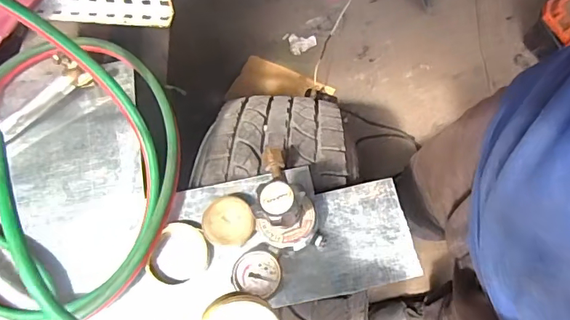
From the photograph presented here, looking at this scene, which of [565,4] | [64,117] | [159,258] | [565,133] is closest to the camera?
[565,133]

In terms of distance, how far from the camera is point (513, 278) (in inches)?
14.84

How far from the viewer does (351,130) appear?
1.468 metres

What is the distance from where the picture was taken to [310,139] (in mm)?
737

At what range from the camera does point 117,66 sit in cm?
71.9

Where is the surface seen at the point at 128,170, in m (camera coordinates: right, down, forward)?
(-0.226, 0.015, 0.676)

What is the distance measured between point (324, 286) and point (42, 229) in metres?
0.399

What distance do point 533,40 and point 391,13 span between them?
18.86 inches

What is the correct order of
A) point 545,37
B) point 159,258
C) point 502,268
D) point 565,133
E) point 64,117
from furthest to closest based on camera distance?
point 545,37
point 64,117
point 159,258
point 502,268
point 565,133

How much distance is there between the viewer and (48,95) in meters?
0.661

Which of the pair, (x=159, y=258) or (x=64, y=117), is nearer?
(x=159, y=258)

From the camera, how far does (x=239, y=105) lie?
83.3 centimetres

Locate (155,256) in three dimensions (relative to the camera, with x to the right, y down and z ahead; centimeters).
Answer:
(-17.3, 12.8, 62.3)

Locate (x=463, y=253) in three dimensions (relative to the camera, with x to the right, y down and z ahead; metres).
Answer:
(0.229, 0.120, 0.600)

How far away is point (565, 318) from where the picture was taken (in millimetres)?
328

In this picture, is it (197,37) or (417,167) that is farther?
(197,37)

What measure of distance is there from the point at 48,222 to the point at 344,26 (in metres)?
1.195

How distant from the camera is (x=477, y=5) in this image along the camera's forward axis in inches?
63.56

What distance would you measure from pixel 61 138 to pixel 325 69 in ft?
3.232

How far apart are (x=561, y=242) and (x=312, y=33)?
1.342 m

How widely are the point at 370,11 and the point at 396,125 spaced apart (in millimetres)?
427

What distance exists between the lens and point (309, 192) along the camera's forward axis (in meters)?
0.634

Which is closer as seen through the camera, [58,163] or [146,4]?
[58,163]
